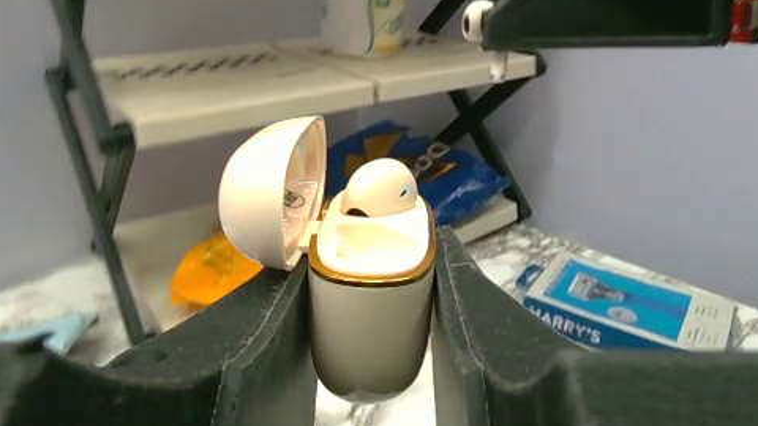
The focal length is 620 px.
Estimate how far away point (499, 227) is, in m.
0.831
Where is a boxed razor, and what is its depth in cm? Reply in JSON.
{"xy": [600, 300], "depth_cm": 63.5}
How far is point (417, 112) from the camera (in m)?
0.956
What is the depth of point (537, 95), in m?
0.830
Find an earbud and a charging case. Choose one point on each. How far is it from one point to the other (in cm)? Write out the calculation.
Earbud: at (384, 185), depth ~ 12.8 cm
Charging case: at (370, 264), depth ~ 10.5 cm
Gap in the image plane ~ 1.3 cm
Depth gap = 12.8 - 10.5 = 2.3 cm
Straight-line distance = sqrt(gap in the image plane**2 + depth gap**2) = sqrt(1.3**2 + 2.3**2) = 2.6 cm
